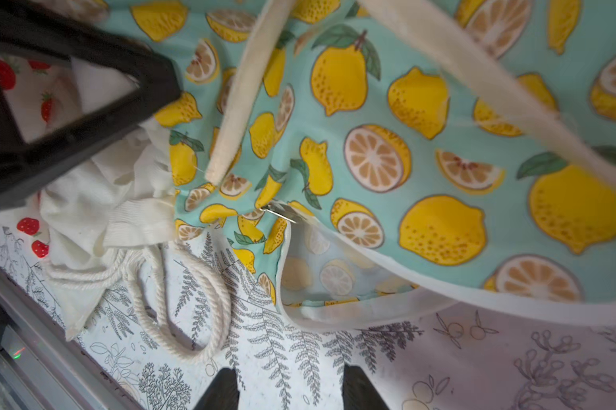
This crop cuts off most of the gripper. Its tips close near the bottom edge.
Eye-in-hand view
L/R offset from the fingertips to the cream strap at (x=426, y=30) = 4.2 cm right
fingertips → the lemon pillowcase = 8.3 cm
jaw tips to the cream strap at (x=426, y=30) forward along the gripper's axis = 3.8 cm
wrist cam up-down from the gripper axis to the cream strap at (x=426, y=30) = 10.4 cm up
